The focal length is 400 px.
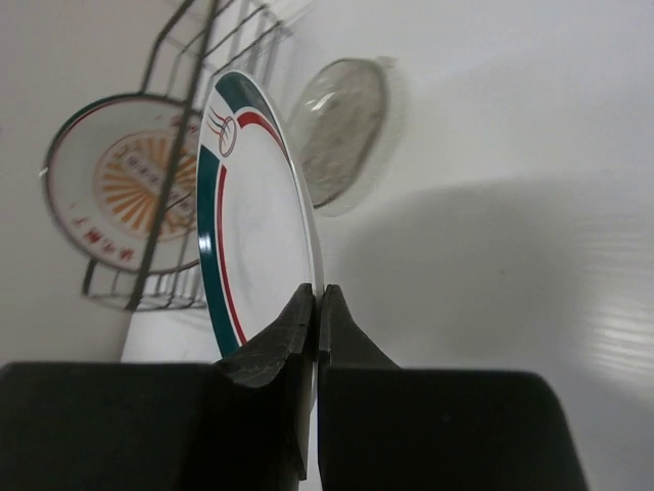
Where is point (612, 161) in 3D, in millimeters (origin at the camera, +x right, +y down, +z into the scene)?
(140, -41, 201)

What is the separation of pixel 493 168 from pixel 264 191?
5.67 inches

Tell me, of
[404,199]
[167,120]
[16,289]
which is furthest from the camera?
[16,289]

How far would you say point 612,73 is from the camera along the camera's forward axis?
0.21 m

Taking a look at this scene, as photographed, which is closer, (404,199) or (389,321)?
(389,321)

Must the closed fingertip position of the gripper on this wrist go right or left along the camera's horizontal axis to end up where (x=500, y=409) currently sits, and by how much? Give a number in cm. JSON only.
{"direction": "right", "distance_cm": 1.9}

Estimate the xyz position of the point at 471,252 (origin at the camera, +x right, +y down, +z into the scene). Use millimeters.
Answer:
(83, 6, 245)

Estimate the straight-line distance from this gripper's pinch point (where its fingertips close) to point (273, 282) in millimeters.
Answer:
68

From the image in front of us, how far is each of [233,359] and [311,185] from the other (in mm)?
325

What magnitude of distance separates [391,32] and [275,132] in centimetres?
25.4

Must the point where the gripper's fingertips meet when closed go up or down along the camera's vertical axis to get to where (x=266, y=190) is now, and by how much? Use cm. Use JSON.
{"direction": "up", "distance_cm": 4.5}

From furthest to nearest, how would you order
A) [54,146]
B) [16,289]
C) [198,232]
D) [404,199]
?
[16,289] > [54,146] > [404,199] > [198,232]

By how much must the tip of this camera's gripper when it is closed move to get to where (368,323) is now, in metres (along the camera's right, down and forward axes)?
(0.030, 0.040, 0.145)

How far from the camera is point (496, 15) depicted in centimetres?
28.0

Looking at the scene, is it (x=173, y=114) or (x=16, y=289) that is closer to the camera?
(x=173, y=114)

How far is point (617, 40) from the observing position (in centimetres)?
21.4

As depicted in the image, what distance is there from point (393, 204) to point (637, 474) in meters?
0.21

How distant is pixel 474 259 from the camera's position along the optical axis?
24.2 centimetres

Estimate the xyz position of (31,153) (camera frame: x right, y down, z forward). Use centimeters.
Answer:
(-49.5, -14.4, 64.3)

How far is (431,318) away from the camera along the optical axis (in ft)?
0.83

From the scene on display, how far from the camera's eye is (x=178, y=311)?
56.8 centimetres

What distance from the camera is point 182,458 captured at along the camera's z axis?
0.03m

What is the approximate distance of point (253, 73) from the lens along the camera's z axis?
587 millimetres

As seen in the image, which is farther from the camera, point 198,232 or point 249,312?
point 198,232

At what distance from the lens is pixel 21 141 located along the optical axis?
2.085 ft

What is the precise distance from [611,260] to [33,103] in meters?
0.81

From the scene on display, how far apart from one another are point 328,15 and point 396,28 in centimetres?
14.0
